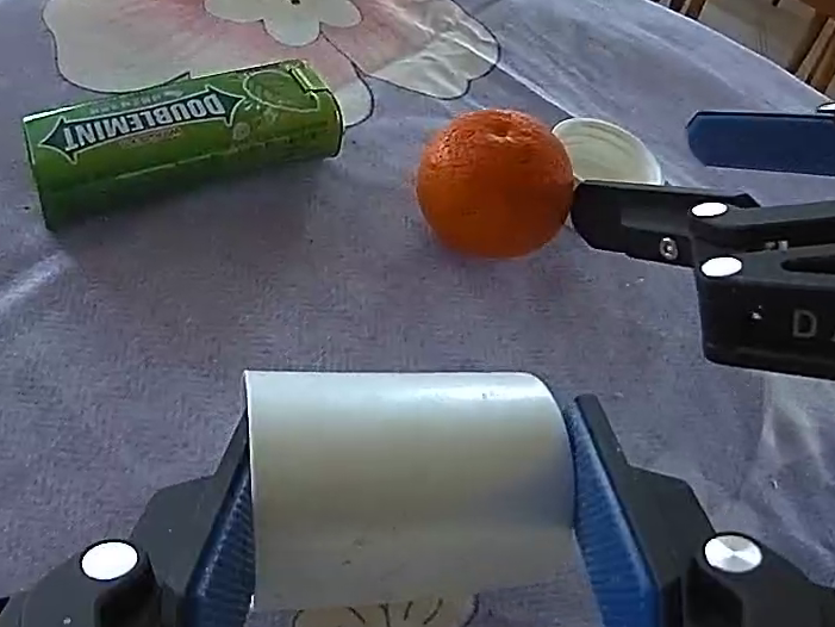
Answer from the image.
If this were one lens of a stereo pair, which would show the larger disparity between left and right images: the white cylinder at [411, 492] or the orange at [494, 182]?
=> The white cylinder
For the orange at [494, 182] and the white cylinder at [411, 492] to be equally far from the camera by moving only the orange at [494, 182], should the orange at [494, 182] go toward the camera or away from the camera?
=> Toward the camera
